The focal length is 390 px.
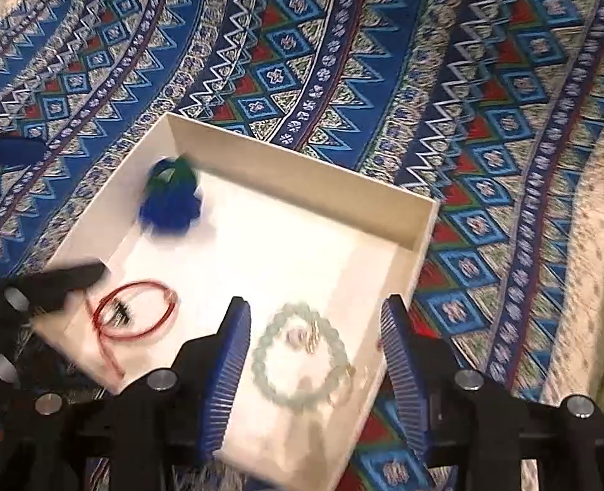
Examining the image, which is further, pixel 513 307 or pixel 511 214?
pixel 511 214

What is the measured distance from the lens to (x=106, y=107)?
334 millimetres

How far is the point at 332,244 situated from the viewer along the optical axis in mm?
264

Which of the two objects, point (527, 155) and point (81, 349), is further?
point (527, 155)

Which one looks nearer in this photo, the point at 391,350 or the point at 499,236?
the point at 391,350

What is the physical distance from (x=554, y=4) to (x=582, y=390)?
0.933 feet

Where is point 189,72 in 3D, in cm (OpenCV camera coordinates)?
(-11.1, -16.6, 34.1)

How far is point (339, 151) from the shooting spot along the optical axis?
0.996ft

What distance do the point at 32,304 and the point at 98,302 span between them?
0.424ft

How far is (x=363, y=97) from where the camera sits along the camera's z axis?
317mm

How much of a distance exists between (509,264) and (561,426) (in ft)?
0.71

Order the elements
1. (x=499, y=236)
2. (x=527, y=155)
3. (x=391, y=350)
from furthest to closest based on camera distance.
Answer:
(x=527, y=155), (x=499, y=236), (x=391, y=350)

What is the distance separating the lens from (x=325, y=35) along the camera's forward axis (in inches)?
11.99

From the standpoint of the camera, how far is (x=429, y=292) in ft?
0.81

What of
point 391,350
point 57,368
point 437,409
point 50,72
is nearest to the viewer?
point 437,409

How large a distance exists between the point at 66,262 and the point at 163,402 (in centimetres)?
18.8

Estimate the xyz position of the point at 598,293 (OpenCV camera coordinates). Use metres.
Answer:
(0.227, 0.042, 0.235)

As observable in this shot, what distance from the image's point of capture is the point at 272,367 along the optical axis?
22.5 centimetres

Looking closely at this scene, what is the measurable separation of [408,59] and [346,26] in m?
0.06

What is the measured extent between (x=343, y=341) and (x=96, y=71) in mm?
365

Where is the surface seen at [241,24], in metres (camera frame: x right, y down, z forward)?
(-0.059, -0.206, 0.321)

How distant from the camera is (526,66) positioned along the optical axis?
249 mm

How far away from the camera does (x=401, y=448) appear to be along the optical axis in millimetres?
200
